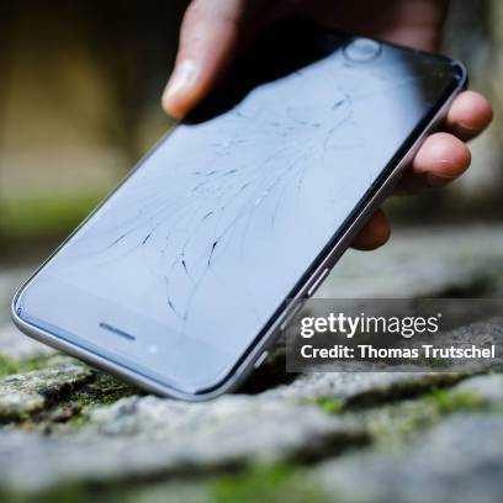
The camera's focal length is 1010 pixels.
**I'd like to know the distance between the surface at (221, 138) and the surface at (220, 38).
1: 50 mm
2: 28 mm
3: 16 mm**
1

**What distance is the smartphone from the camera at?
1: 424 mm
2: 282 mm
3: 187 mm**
2

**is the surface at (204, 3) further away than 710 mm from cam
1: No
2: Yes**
1

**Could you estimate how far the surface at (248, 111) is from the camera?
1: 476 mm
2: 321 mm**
2

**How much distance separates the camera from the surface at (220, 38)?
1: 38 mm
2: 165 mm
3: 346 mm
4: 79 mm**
3

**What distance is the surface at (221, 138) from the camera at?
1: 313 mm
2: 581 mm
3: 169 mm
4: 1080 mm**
1

